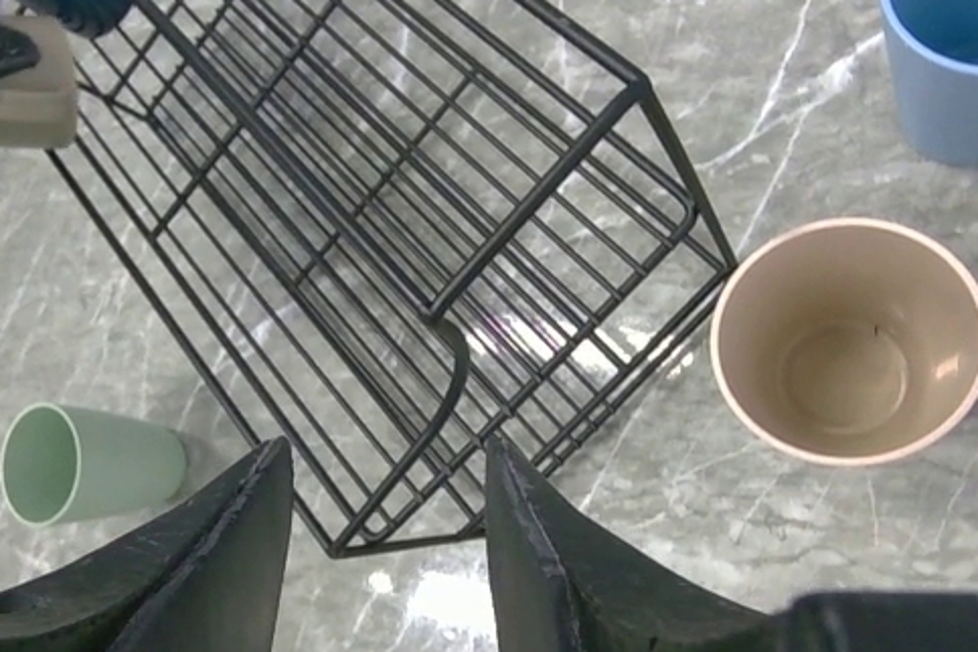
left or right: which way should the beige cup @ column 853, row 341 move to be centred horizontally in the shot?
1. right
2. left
2.
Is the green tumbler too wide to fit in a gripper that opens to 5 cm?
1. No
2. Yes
2.
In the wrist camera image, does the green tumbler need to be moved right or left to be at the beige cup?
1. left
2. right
2.
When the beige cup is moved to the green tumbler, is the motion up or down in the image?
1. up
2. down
2.
